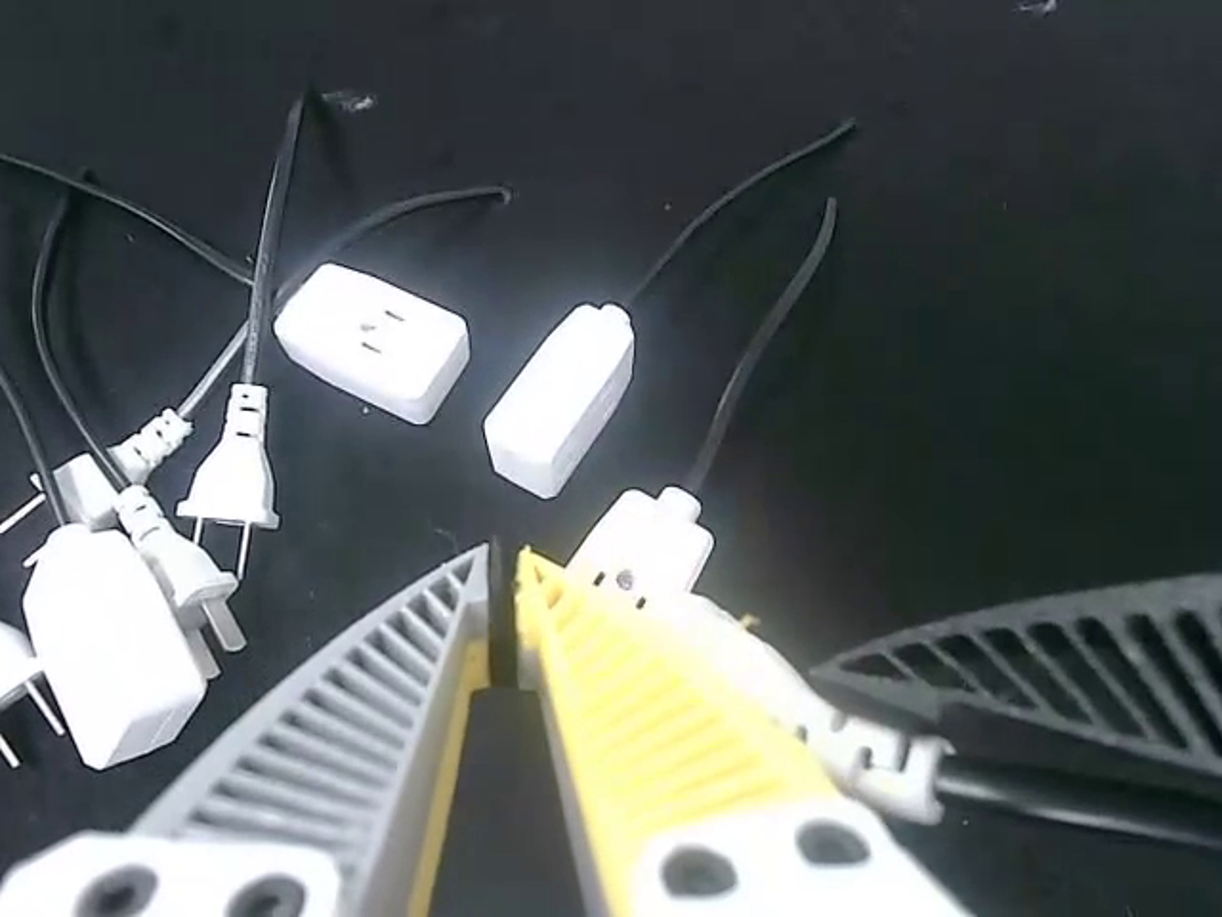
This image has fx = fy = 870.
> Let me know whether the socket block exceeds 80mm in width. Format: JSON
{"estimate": false}
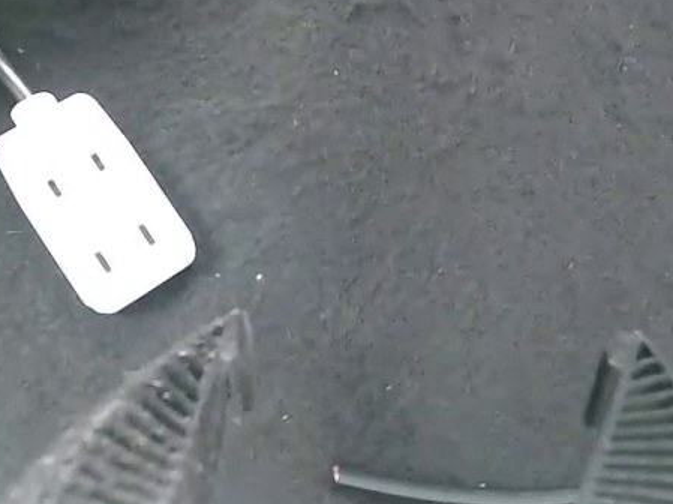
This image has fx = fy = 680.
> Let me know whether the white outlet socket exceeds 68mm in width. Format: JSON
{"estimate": false}
